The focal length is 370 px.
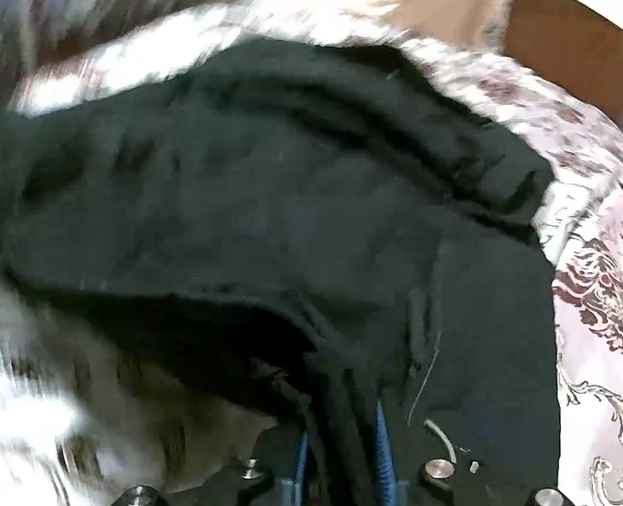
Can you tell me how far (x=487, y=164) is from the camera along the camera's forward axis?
37.7 centimetres

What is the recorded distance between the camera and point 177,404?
148 mm

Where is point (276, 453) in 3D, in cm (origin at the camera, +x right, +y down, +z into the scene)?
(-0.9, 4.8, 8.0)

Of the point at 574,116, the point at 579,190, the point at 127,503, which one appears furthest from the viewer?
the point at 574,116

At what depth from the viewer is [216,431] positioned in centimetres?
14.5

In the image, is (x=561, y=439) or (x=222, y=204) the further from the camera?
(x=222, y=204)

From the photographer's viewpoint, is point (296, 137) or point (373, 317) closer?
point (373, 317)

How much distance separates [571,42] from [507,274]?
1.713 meters

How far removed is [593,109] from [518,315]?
1.565m

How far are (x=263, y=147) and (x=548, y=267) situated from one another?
0.297 metres

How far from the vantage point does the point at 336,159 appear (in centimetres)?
35.4

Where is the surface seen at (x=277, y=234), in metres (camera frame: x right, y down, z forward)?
(-0.023, -0.013, 0.253)

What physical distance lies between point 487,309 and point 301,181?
179mm

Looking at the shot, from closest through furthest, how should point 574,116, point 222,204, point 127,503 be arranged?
point 127,503 → point 222,204 → point 574,116

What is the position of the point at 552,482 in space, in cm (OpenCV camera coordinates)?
(13.3, 12.3, 14.4)

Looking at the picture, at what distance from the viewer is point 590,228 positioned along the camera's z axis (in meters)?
0.397

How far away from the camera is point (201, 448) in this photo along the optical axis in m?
0.138

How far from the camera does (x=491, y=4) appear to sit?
1263 mm

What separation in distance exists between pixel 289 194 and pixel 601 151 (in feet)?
2.881

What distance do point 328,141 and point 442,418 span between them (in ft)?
0.970

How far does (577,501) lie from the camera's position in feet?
0.433

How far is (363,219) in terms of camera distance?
0.937 ft

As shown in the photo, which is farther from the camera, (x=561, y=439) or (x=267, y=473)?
(x=561, y=439)
